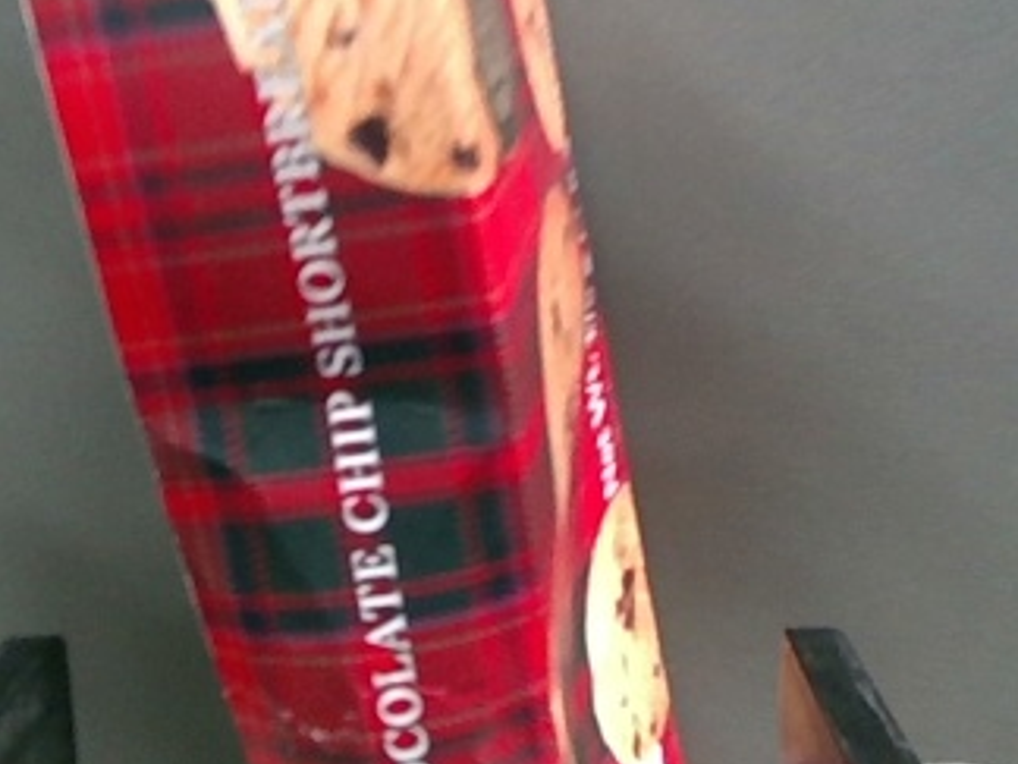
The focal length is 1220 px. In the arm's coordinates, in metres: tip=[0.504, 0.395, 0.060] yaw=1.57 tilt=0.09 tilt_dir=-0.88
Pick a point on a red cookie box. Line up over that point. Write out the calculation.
Red cookie box: at (391, 419)
Going straight down, the gripper lands at: (414, 636)
Offset right in the picture ~ 0.002 m
Offset up in the picture ~ 0.041 m
Picture right, in the arm's axes = (cos(yaw), sin(yaw)) = (cos(1.57), sin(1.57)) = (0.001, 1.000)
Picture up, in the arm's axes = (-sin(yaw), cos(yaw)) = (-1.000, 0.001)
Move = offset right * picture right + offset up * picture up = 0.002 * (0.001, 1.000) + 0.041 * (-1.000, 0.001) = (-0.041, 0.002) m
Target = tip + move = (0.504, 0.395) + (-0.041, 0.002) = (0.463, 0.397) m
Length of the move = sqrt((-0.041)**2 + 0.002**2) = 0.041 m
Already lined up (within 0.02 m)? 0.041 >= 0.02, so no
